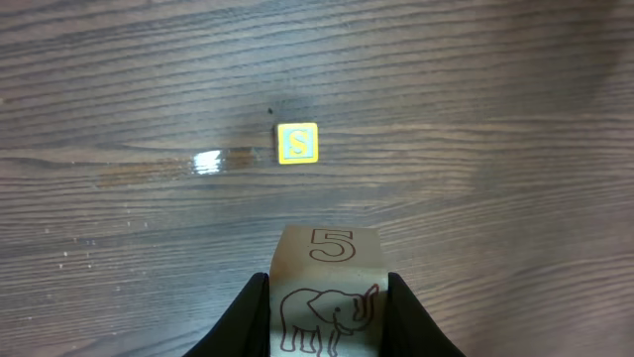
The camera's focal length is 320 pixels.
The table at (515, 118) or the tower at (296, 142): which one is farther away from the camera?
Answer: The table lies farther out.
